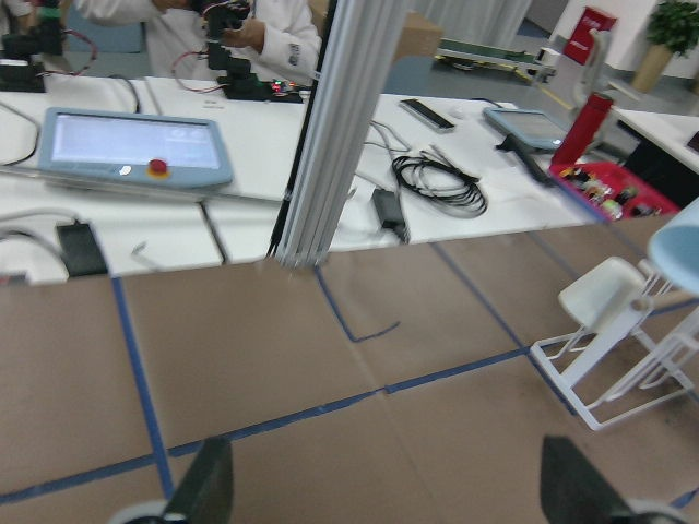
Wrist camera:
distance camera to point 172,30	125.6 cm
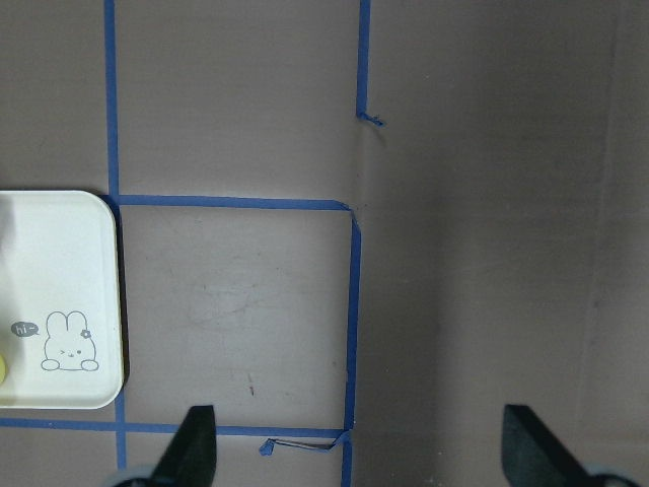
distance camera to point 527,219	46.4 cm
